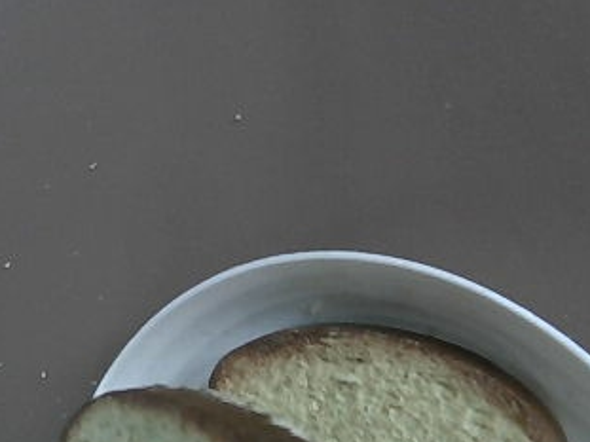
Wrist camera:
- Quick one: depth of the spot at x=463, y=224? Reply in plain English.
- 24.4 cm.
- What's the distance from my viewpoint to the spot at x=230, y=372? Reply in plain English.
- 25.8 cm from the camera.
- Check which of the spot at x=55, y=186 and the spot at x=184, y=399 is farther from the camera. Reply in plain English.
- It's the spot at x=55, y=186.
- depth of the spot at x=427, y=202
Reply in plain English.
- It's 24.9 cm away.
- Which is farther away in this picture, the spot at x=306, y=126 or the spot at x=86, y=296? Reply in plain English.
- It's the spot at x=86, y=296.
